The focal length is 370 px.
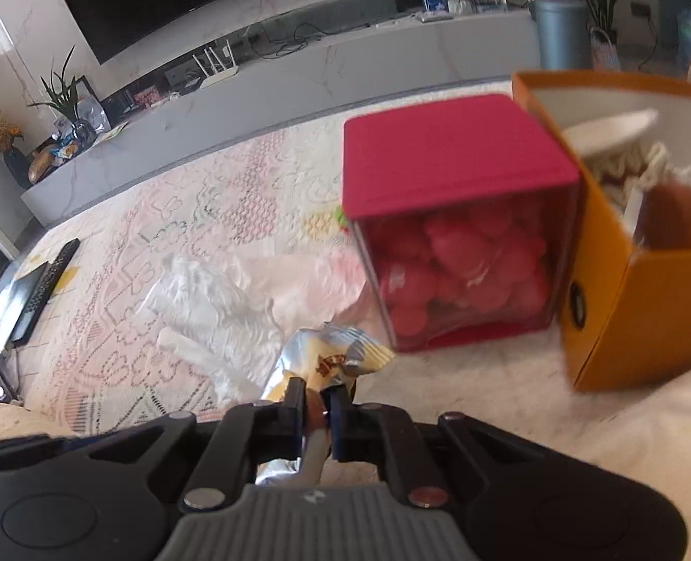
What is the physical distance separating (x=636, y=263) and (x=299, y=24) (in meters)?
1.878

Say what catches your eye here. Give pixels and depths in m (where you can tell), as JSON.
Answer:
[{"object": "orange box", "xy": [649, 280]}, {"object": "red box", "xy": [457, 219], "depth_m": 0.180}, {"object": "snack packet", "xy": [324, 361]}]

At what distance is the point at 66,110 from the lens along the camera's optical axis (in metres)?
1.530

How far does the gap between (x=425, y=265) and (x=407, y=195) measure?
43 mm

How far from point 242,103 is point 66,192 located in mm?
1253

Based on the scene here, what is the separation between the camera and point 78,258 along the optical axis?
1.662 ft

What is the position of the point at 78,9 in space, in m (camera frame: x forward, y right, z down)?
(1.168, -1.266, -1.372)

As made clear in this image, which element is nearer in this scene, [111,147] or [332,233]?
[332,233]

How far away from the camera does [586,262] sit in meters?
0.164

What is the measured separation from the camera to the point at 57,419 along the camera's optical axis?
0.944 ft

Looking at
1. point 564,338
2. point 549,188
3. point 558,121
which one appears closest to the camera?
point 549,188

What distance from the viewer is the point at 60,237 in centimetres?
60.6

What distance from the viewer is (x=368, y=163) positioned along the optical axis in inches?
7.93

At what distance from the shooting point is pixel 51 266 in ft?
1.650

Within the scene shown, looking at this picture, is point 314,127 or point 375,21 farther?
point 375,21

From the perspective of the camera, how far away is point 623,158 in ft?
0.688

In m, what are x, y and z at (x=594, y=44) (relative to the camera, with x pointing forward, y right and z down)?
(1.159, 1.103, -1.032)

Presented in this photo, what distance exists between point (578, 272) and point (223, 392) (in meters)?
0.237
